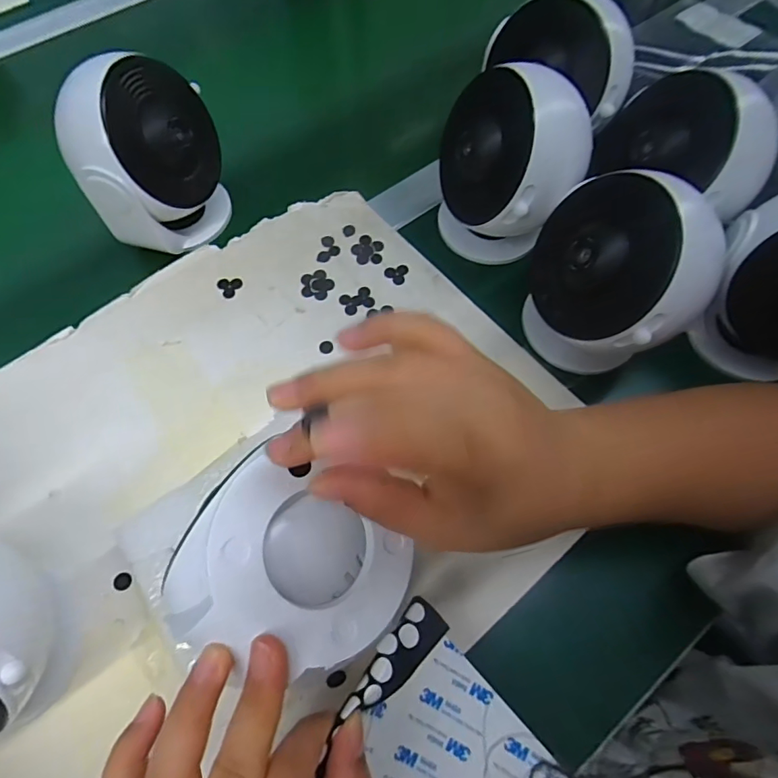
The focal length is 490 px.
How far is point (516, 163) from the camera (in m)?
0.312
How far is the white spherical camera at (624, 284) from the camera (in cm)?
31.0
